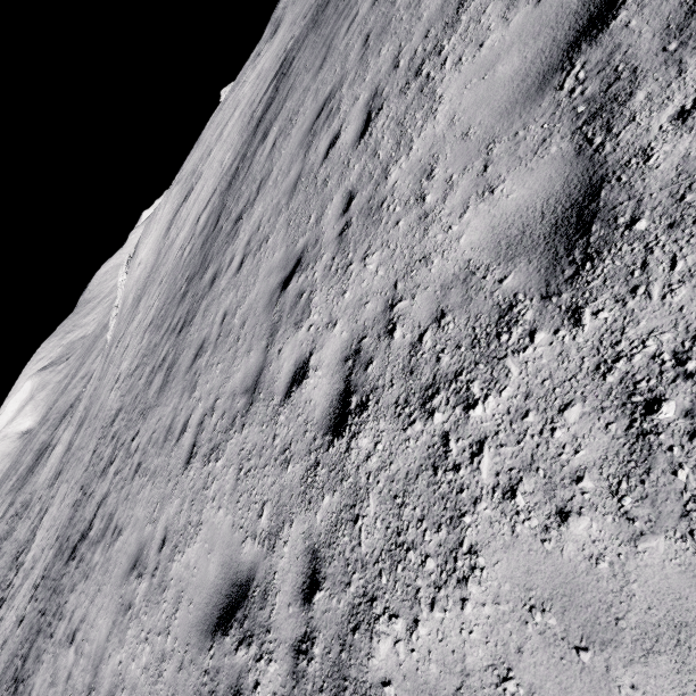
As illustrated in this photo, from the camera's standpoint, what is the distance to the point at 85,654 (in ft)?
22.7

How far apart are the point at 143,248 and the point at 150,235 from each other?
4.85 feet

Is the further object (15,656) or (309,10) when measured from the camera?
(309,10)

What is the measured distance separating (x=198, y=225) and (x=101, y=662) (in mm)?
15749

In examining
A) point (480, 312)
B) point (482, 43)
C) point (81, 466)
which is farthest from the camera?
point (81, 466)

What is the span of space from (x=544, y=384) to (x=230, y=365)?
5.25 metres

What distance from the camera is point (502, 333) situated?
232 cm

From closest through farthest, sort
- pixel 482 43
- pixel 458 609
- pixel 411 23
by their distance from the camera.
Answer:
pixel 458 609 → pixel 482 43 → pixel 411 23

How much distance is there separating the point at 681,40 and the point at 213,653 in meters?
5.94

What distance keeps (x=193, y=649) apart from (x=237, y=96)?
3845 cm

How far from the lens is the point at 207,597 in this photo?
4070 mm

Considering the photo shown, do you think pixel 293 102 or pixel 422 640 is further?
pixel 293 102

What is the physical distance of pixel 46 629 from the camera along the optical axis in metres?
11.2

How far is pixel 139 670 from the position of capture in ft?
15.7

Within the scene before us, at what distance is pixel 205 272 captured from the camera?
36.6ft

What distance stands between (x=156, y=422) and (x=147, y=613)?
15.8 ft

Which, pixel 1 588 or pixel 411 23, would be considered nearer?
pixel 411 23

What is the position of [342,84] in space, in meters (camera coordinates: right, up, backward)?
(-0.11, 4.88, -6.75)

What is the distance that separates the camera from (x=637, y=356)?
1.73 m

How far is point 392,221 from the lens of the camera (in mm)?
3735

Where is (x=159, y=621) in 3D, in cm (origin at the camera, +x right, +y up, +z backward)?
(-253, -366, -483)

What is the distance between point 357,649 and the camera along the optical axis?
92.2 inches

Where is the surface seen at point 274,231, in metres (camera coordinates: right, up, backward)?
(-1.42, 2.23, -6.94)
